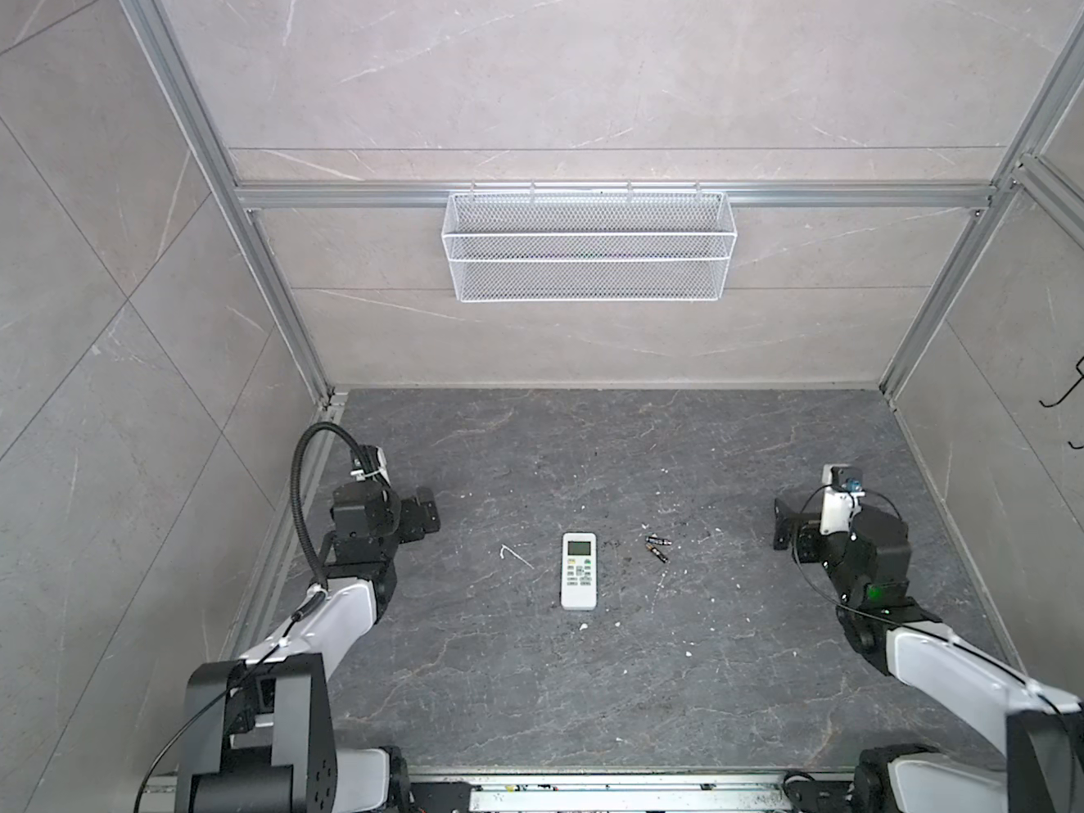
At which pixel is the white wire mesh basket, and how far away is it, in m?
(538, 257), 0.896 m
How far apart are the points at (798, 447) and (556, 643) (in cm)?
59.2
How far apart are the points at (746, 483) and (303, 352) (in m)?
0.882
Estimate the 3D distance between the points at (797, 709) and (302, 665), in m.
0.678
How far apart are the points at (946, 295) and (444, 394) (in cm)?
96.0
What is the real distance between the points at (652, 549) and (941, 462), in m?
0.589
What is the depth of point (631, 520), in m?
1.033
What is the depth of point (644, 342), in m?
1.180
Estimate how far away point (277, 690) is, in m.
0.442
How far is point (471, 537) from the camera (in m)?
1.016
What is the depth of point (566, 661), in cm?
87.8
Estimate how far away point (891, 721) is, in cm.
82.9
